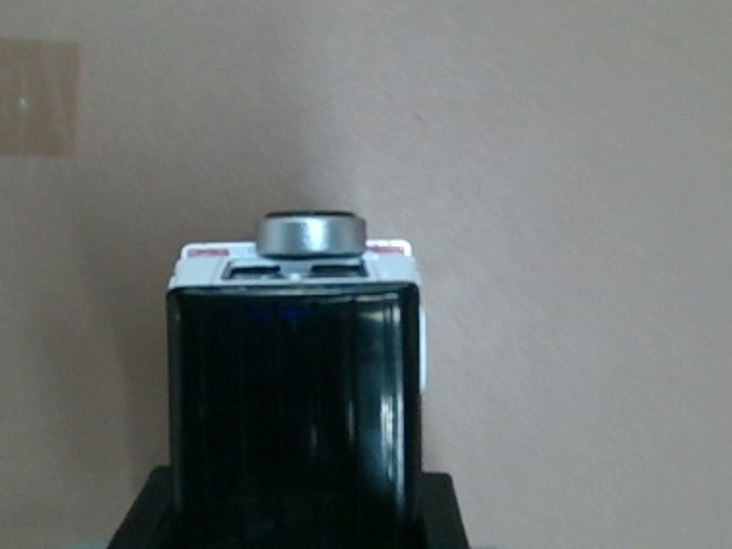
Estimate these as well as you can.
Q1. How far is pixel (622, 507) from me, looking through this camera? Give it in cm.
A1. 20.8 cm.

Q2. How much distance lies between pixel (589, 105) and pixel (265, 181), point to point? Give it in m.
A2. 0.089 m.

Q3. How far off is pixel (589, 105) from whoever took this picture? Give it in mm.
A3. 200 mm.

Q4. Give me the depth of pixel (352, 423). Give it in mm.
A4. 134 mm.

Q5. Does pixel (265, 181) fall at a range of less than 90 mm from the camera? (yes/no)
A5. No.

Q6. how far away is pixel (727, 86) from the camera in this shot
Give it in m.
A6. 0.204 m.

